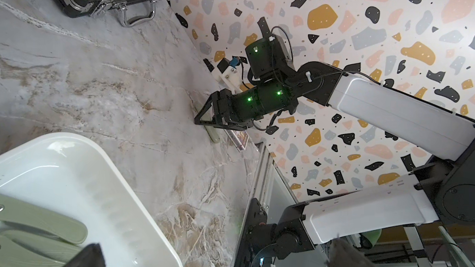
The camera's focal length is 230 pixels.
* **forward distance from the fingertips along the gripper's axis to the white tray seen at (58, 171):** 15.9 cm
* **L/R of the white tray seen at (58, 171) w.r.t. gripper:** Left
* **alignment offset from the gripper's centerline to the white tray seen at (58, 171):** Left by 18.9 cm; down by 8.6 cm
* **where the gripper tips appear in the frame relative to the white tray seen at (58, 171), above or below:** Below
